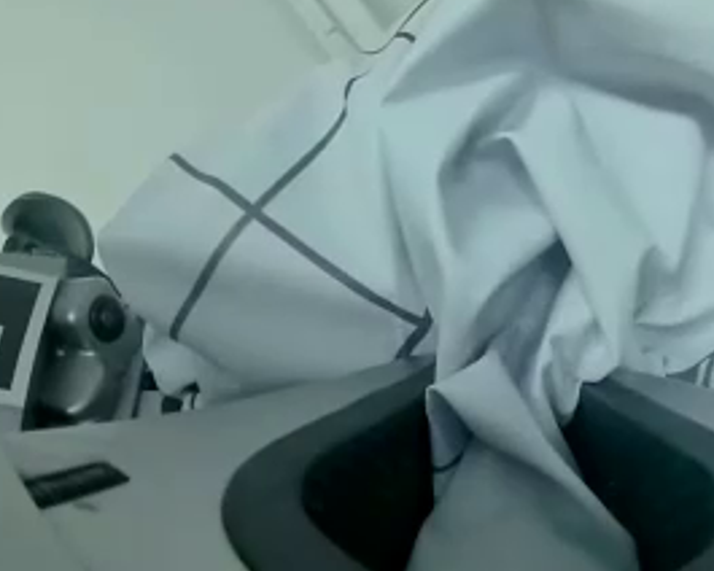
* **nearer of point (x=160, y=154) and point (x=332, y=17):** point (x=332, y=17)
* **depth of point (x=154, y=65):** 3.9 ft
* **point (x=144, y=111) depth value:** 4.0 ft
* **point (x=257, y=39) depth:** 4.2 ft
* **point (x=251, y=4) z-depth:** 4.1 ft
